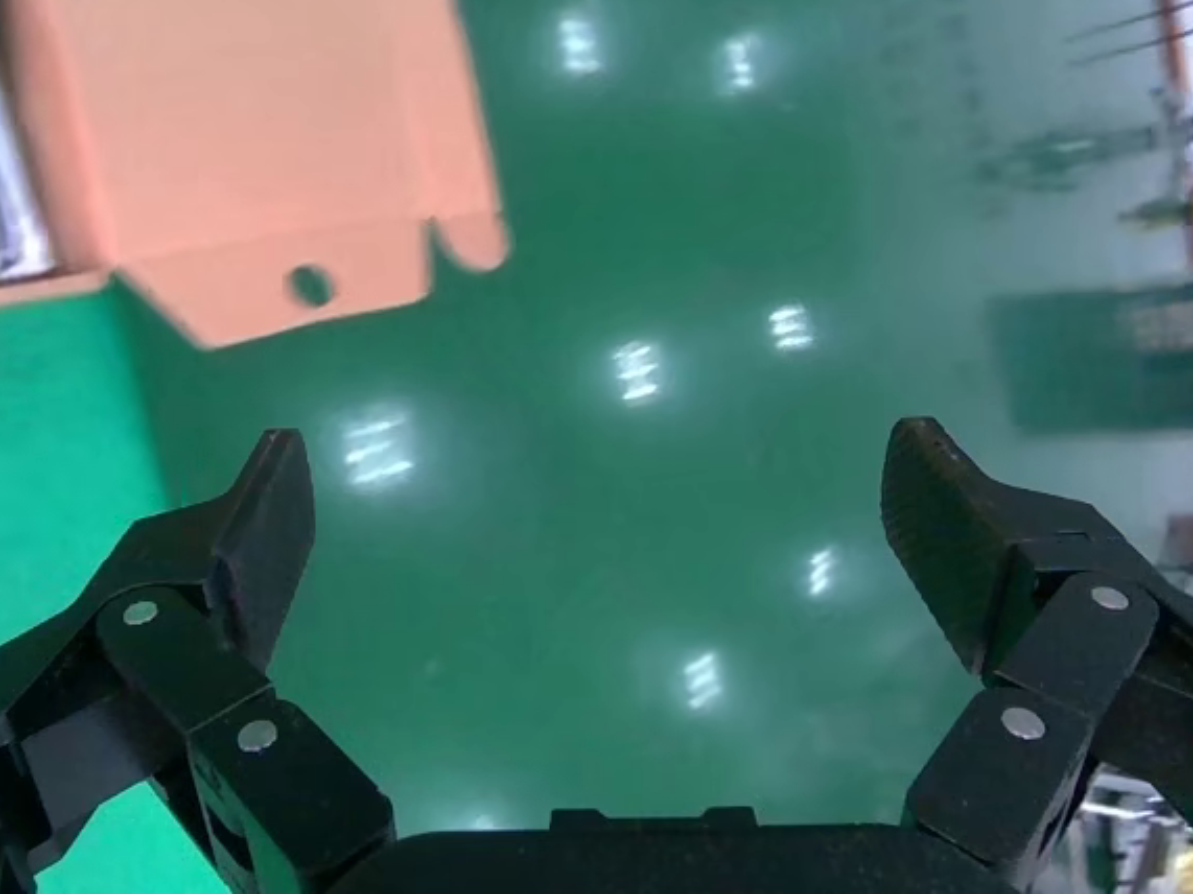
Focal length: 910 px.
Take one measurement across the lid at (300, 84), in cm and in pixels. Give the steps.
True span ≈ 23.2 cm
Edges: (30, 133), (466, 54)
Apparent span = √((466 - 30)² + (133 - 54)²) = 443 px
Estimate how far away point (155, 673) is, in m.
0.091
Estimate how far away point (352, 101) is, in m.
0.471
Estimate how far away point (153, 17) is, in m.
0.402
